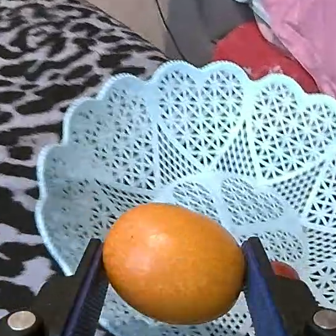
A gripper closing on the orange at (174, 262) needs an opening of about four centimetres.
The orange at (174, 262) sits ten centimetres from the camera.
